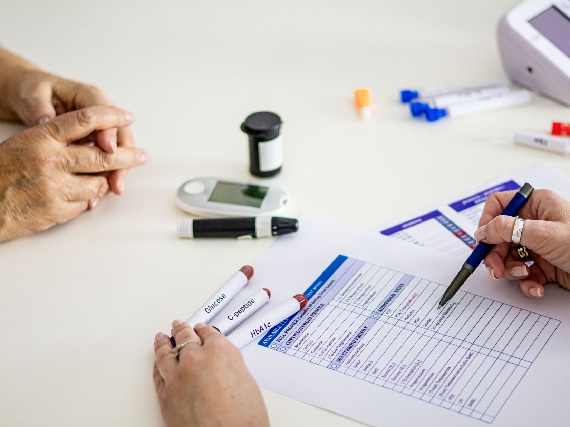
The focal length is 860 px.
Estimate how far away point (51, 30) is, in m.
0.98
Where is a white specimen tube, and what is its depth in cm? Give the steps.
Position in the image: (451, 89)
Opposite edges: (401, 97), (509, 79)
Span in pixels = √((509 - 401)² + (97 - 79)²) = 109 px
Physical span ≈ 10.9 cm
Depth = focal length × physical span / span in pixels = 860 × 10.9 / 109 = 86.0 cm
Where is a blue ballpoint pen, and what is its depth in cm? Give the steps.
Position in the image: (484, 246)
Opposite edges: (437, 308), (530, 185)
Span in pixels = √((530 - 437)² + (308 - 185)²) = 154 px
Physical span ≈ 11.8 cm
Depth = focal length × physical span / span in pixels = 860 × 11.8 / 154 = 65.9 cm
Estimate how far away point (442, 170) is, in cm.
77.2
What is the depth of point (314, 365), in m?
0.61
